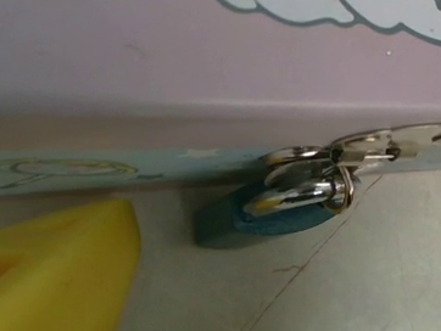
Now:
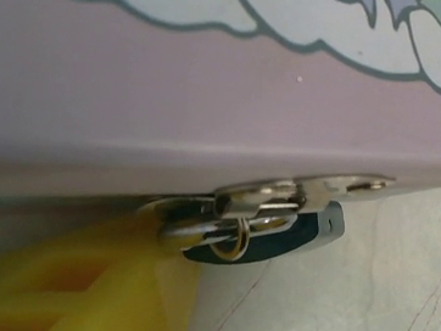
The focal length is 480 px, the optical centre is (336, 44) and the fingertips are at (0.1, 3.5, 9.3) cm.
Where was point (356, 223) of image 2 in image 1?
[436, 181]
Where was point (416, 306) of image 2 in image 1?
out of view
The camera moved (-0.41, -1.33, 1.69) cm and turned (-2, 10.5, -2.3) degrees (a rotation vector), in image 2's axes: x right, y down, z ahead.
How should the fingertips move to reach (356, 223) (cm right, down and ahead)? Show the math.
Same point in image 1: (436, 181)
Lens distortion: small
With the camera's turn undone = (436, 181) rotated by (2, -10.5, 2.3) degrees = (341, 163)
Disparity in y = 163 - 223 = -60 px
Pixels from centre = 163 - 44 = 119 px
Depth = (focal length · move down - pixels from centre · move ahead) / disparity = (480 · (-1.33) - 119 · 1.69) / (-60) = (-638.4 - 201.11) / (-60) = -839.51 / (-60) = 14.0 cm
Right of the camera = (x - centre x) · depth / focal length = (356 - 336) · 14.0 / 480 = 0.6 cm
Down from the camera = (y - centre y) · depth / focal length = (223 - 44) · 14.0 / 480 = 5.2 cm
From the fingertips = (right, down, depth) - fingertips = (0.6, 5.2, 14.0) - (0.1, 3.5, 9.3) = (0.5, 1.7, 4.7) cm
Between the fingers? no
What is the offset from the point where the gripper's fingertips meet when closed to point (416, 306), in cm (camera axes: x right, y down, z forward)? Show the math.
Same point in image 1: out of view, so can't triangulate
Depth ≈ 14.2 cm
Right of the camera = (x - centre x) · depth / focal length = (416 - 336) · 14.2 / 480 = 2.4 cm
Down from the camera = (y - centre y) · depth / focal length = (306 - 44) · 14.2 / 480 = 7.8 cm
From the fingertips = (right, down, depth) - fingertips = (2.4, 7.8, 14.2) - (0.1, 3.5, 9.3) = (2.3, 4.3, 4.9) cm
Between the fingers? no
